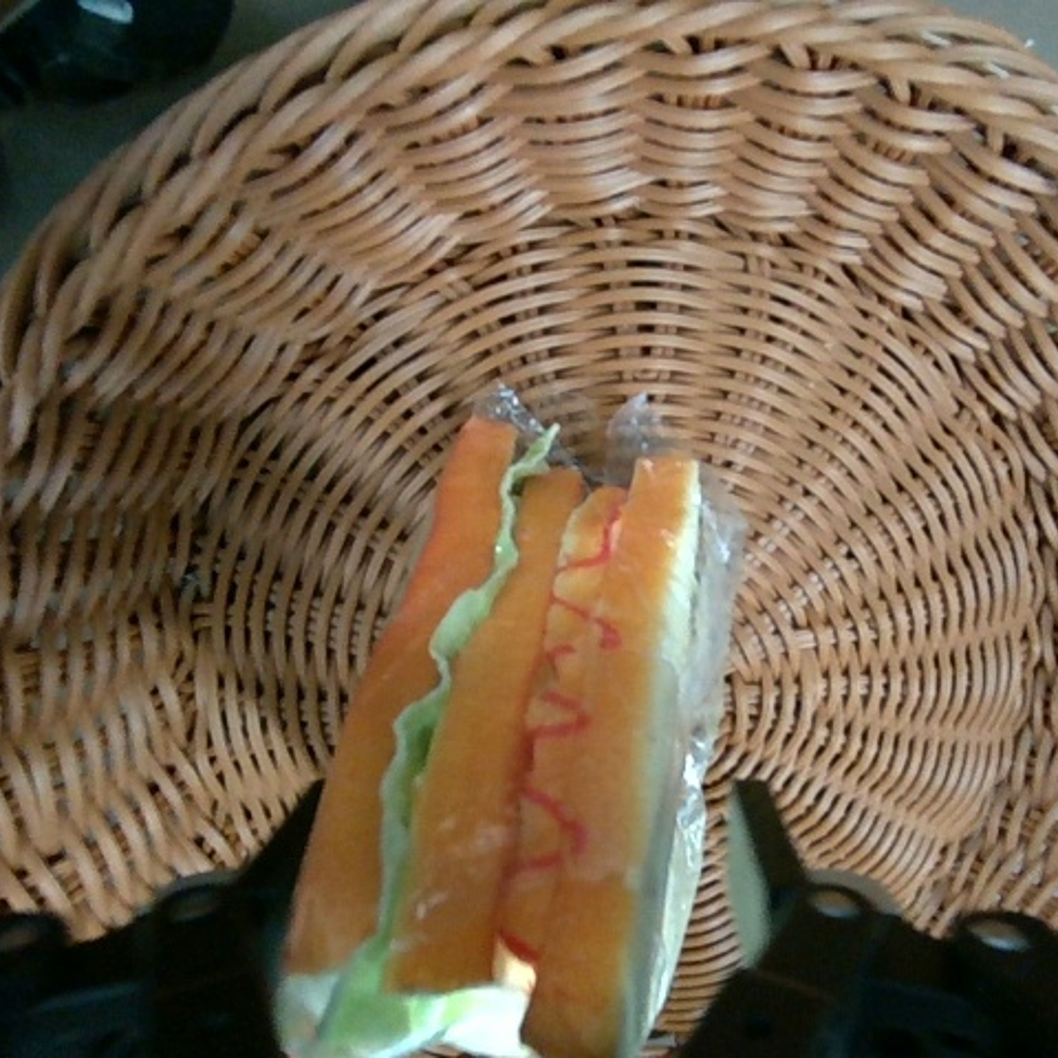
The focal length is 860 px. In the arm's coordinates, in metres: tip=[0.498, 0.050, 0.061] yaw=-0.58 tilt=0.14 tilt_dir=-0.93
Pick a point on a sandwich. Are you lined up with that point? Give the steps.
Sandwich: pixel (527, 926)
Going straight down, the gripper lands at: (533, 715)
Gap right in the image ≈ -0.006 m
Gap up in the image ≈ 0.022 m (measured in the arm's xy plane; from this camera angle, the point appears below the landing spot)
Image right, in the arm's axes = (cos(yaw), sin(yaw)) = (cos(-0.58), sin(-0.58)) = (0.836, -0.548)
Image up, in the arm's axes = (-sin(yaw), cos(yaw)) = (0.548, 0.836)
Move = gap right × image right + gap up × image up = -0.006 × (0.836, -0.548) + 0.022 × (0.548, 0.836) = (0.007, 0.022) m
Goal = tip + move = (0.498, 0.050) + (0.007, 0.022) = (0.505, 0.072) m
Distance to move = √(0.007² + 0.022²) = 0.023 m
Lined up (within 0.02 m)? 0.023 ≥ 0.02, so no
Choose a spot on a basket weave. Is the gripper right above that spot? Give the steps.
Basket weave: pixel (957, 441)
Going straight down, the gripper lands at: (533, 715)
Gap right in the image ≈ 0.105 m
Gap up in the image ≈ 0.065 m
Image right, in the arm's axes = (cos(yaw), sin(yaw)) = (cos(-0.58), sin(-0.58)) = (0.836, -0.548)
Image up, in the arm's axes = (-sin(yaw), cos(yaw)) = (0.548, 0.836)
Move = gap right × image right + gap up × image up = 0.105 × (0.836, -0.548) + 0.065 × (0.548, 0.836) = (0.123, -0.003) m
Goal = tip + move = (0.498, 0.050) + (0.123, -0.003) = (0.621, 0.047) m
Distance to move = √(0.123² + (-0.003)²) = 0.123 m
Lined up (within 0.02 m)? 0.123 ≥ 0.02, so no
